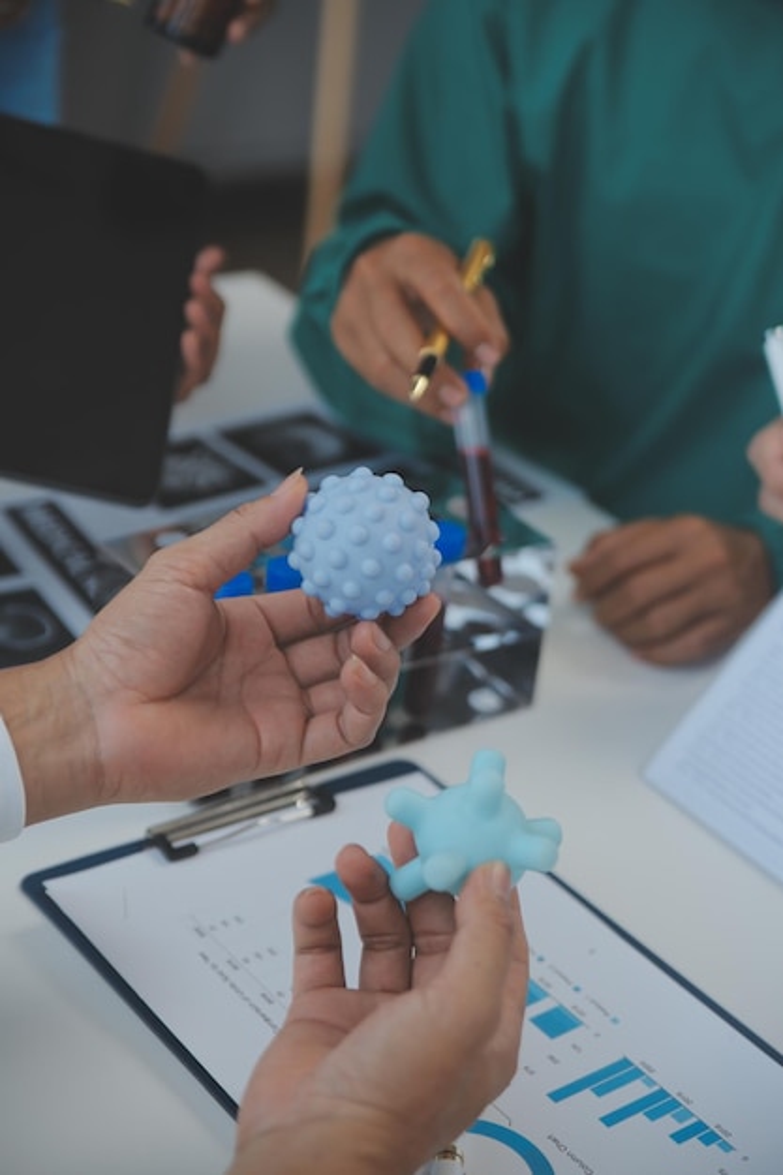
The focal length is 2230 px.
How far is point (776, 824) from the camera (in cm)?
116.1
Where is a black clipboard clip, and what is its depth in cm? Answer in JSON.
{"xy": [241, 817], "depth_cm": 112.9}
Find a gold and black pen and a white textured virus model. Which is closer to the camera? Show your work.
Gold and black pen: pixel (440, 336), depth ≈ 129.9 cm
White textured virus model: pixel (365, 545), depth ≈ 94.2 cm
Compare the depths: 94.2 < 129.9
Closer: white textured virus model
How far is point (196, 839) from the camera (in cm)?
111.5
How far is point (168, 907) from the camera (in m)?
1.068
